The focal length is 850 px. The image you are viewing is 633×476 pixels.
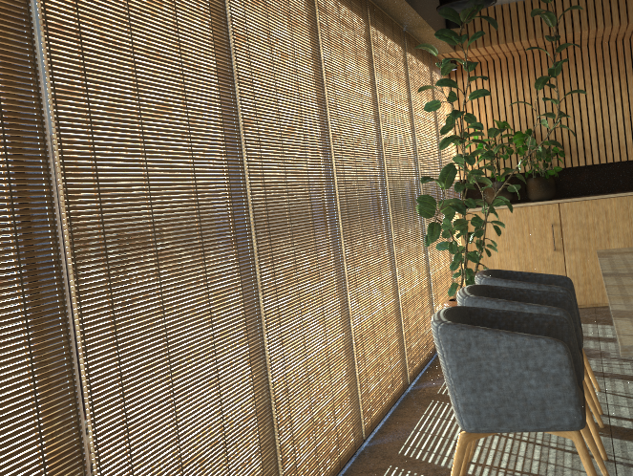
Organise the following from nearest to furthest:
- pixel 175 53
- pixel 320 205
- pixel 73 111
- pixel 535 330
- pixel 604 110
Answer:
pixel 73 111
pixel 175 53
pixel 535 330
pixel 320 205
pixel 604 110

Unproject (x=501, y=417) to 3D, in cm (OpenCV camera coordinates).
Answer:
(83, 80, 378)

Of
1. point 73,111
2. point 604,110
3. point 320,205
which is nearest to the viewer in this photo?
point 73,111

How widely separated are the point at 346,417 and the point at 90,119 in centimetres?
285

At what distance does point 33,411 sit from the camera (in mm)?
2231

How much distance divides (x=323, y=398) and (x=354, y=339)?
2.54 ft

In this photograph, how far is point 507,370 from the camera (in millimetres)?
3737

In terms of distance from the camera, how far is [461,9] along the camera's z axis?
716 centimetres

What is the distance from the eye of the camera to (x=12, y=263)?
221cm

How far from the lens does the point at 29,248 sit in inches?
89.6

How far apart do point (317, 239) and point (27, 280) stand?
8.54 ft

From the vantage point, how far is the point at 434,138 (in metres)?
9.08

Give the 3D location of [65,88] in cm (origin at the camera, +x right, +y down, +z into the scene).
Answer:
(-74, -44, 251)

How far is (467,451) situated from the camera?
4371 mm

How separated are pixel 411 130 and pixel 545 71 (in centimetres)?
329

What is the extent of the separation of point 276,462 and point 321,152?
208cm

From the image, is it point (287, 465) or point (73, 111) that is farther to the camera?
point (287, 465)

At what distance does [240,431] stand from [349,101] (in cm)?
288

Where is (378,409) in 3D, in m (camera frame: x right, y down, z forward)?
(0.42, 1.15, 5.68)

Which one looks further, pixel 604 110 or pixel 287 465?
pixel 604 110

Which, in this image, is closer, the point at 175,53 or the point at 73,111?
the point at 73,111

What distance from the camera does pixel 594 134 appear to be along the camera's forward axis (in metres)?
10.2

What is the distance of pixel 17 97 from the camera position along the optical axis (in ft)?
7.51
